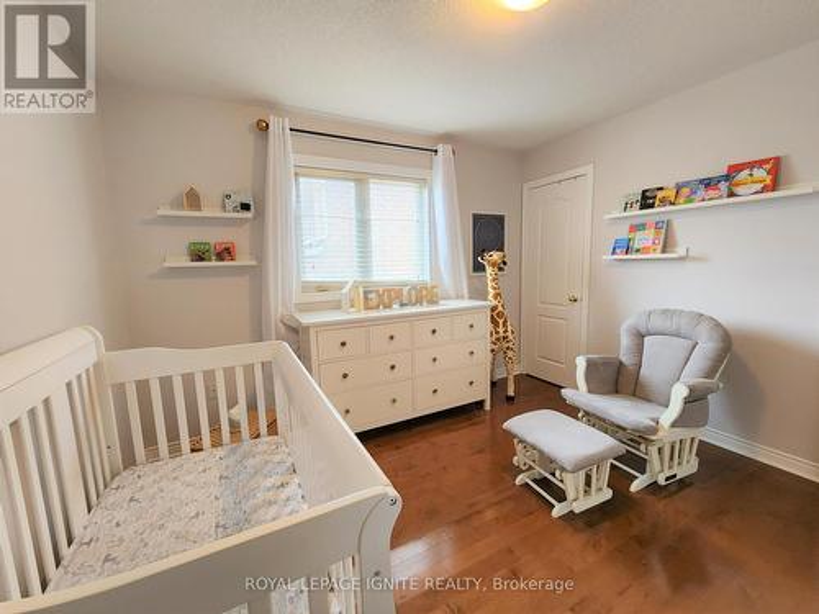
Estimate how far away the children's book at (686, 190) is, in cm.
228.3
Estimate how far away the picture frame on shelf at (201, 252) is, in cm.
222.7
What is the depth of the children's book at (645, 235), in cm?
253.3
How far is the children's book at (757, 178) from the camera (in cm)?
200.2
